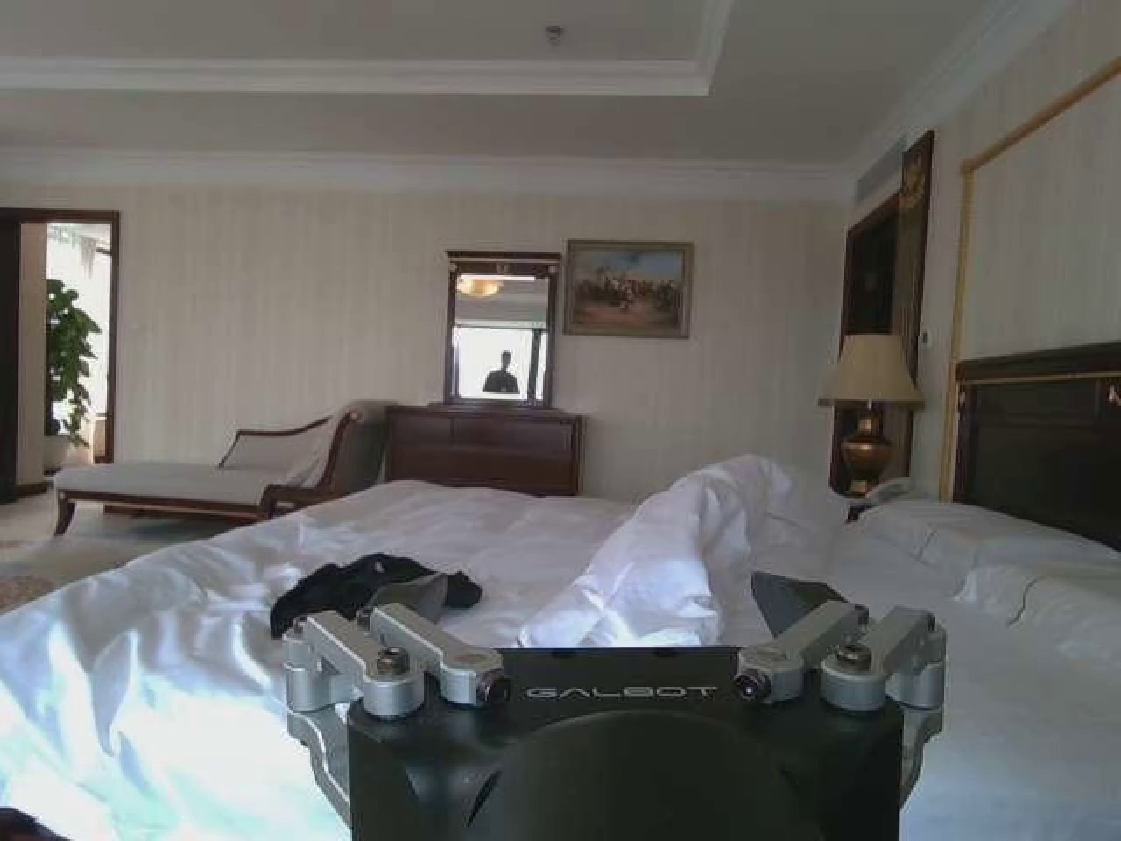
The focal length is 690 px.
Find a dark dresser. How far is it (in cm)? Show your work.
Location: (522, 451)
Edges: (388, 445), (580, 453)
Size in pixels = √((580 - 388)² + (453 - 445)²) = 192 px
Physical size ≈ 112.6 cm
Distance = focal length × physical size / size in pixels = 690 × 112.6 / 192 = 404.7 cm
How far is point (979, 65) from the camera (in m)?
2.645
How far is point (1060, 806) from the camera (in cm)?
76.8
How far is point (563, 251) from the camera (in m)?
4.371
